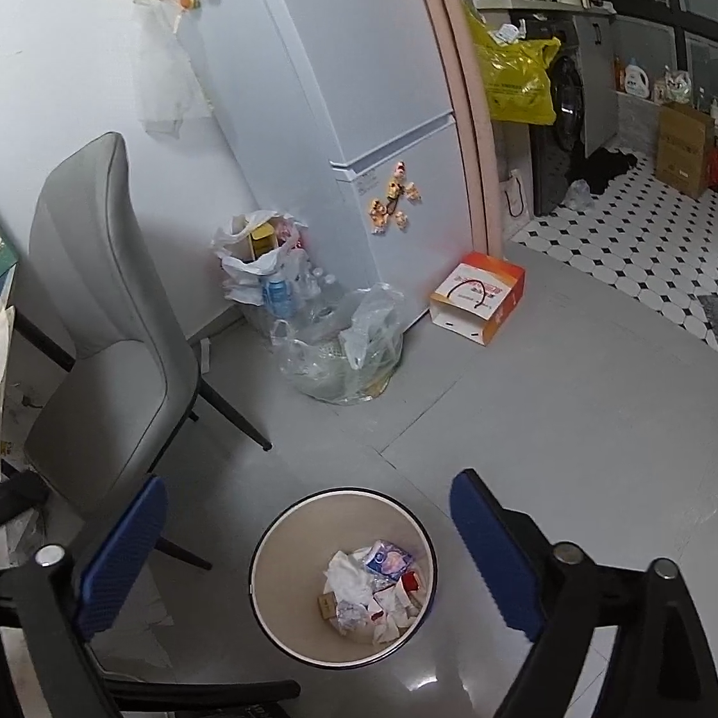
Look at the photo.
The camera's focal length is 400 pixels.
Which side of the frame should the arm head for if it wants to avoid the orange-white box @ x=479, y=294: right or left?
left
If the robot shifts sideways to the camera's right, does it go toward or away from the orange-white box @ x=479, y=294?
toward
